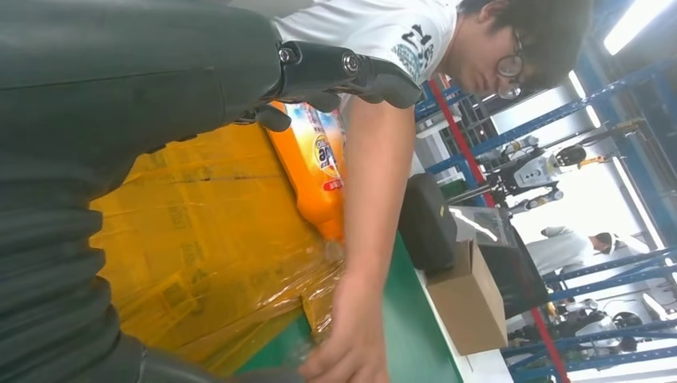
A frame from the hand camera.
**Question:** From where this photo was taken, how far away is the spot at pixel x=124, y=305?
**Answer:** Close to 25.0 cm.

